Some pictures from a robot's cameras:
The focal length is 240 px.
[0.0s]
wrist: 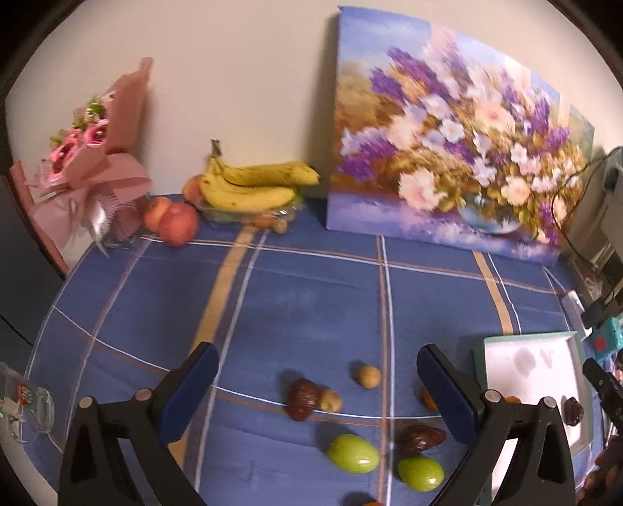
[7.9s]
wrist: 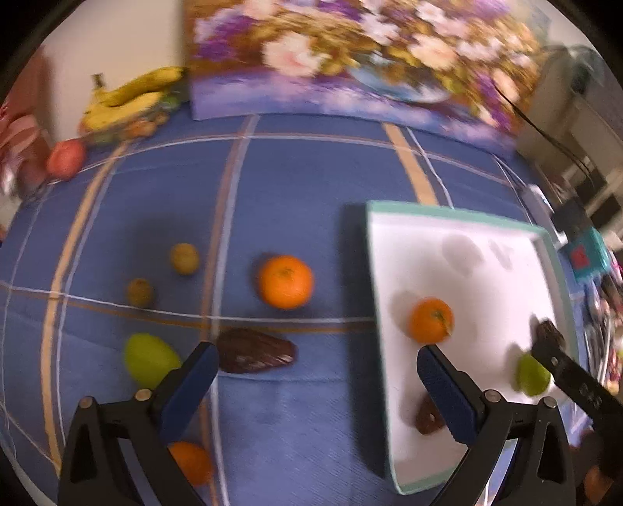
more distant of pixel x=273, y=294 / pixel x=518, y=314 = Pixel x=518, y=314.
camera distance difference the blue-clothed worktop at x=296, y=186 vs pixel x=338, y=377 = 7 cm.
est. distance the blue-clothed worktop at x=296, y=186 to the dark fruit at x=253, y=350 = 16 cm.
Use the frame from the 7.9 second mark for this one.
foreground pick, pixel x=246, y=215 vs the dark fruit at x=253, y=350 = The dark fruit at x=253, y=350.
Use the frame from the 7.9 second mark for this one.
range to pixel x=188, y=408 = 7 cm.
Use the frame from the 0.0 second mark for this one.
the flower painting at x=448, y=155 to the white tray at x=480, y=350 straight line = 29 cm.
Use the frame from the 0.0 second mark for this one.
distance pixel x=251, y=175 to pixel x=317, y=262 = 19 cm.
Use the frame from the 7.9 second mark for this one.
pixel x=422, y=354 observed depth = 10 cm.
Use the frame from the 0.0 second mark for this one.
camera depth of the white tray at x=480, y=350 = 24 cm.
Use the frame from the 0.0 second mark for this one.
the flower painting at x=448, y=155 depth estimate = 30 cm.
